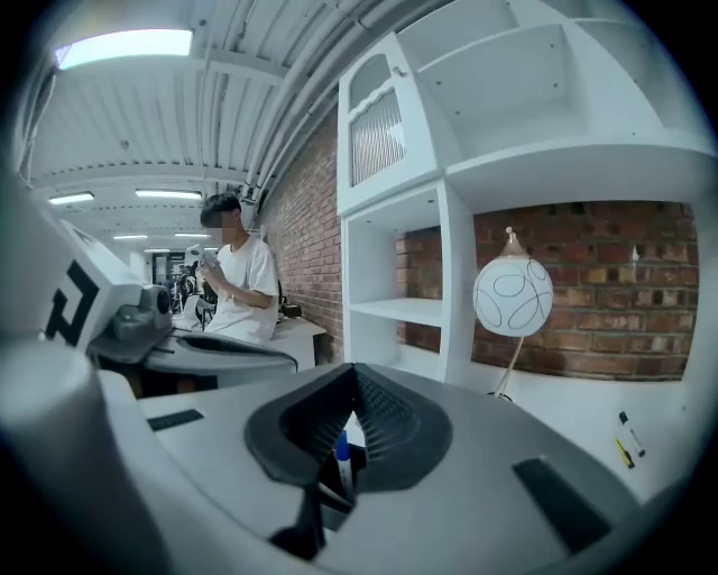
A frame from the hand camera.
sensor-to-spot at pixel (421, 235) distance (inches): 24.0
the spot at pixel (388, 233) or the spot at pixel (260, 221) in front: spot at pixel (388, 233)
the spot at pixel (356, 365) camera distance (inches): 4.1
